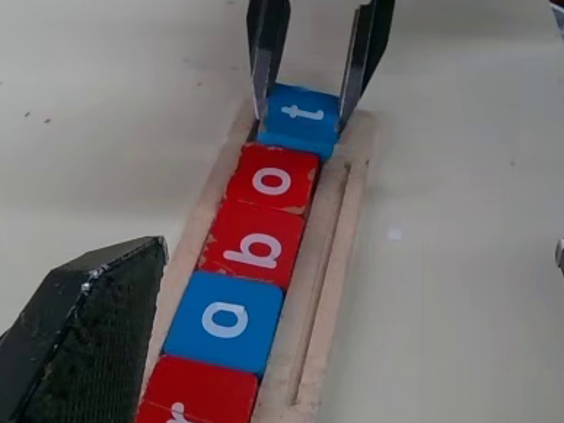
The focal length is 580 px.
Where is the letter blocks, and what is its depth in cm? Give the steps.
Location: (244, 289)
Edges: (177, 309), (274, 332)
Span in pixels = sqrt((274 - 177)^2 + (332 - 309)^2) = 100 px
Real span ≈ 3.2 cm
Distance from the camera = focal length * real span / span in pixels = 580 * 3.2 / 100 = 18.6 cm
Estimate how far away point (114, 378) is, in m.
0.078
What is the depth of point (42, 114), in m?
0.255
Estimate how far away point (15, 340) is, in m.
0.065
